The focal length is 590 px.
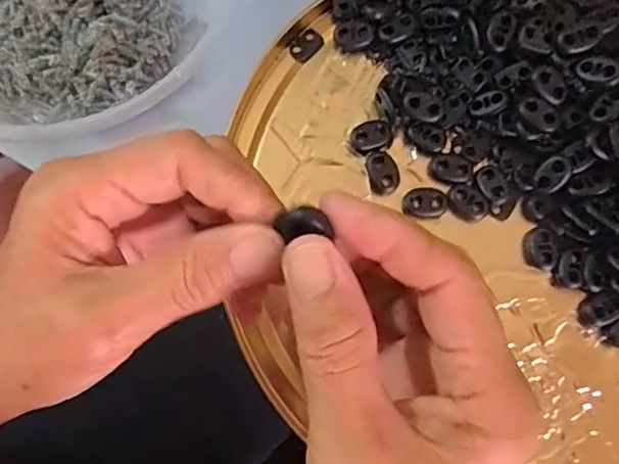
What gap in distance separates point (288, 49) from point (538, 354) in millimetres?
207

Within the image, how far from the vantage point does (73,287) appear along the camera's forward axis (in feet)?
0.600

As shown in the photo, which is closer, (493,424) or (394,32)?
(493,424)

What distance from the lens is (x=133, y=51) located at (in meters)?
0.301

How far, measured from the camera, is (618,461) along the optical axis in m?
0.284

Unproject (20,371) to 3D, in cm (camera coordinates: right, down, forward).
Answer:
(-9.2, 4.4, 18.7)

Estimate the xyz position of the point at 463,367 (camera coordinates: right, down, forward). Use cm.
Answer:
(4.4, 3.8, 16.7)

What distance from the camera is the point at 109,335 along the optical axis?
0.590ft

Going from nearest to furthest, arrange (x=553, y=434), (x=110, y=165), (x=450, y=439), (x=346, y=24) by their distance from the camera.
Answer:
(x=450, y=439) → (x=110, y=165) → (x=553, y=434) → (x=346, y=24)

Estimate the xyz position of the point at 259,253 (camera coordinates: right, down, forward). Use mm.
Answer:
(-16, 7, 188)

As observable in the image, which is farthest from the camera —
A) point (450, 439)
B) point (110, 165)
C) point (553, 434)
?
point (553, 434)

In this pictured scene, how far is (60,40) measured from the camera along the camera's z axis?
0.974 ft

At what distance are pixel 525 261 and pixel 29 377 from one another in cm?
23.3

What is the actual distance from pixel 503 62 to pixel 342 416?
21.8cm

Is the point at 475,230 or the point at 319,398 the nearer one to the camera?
the point at 319,398

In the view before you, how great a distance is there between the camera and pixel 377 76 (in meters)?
0.322

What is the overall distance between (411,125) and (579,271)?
11.3cm

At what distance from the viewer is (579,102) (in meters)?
0.294

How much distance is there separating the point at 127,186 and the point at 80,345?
51mm

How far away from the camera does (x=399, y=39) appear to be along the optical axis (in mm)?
314

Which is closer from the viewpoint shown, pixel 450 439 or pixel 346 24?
pixel 450 439

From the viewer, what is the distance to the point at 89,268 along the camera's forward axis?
0.185 meters

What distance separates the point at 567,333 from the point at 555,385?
0.027 meters
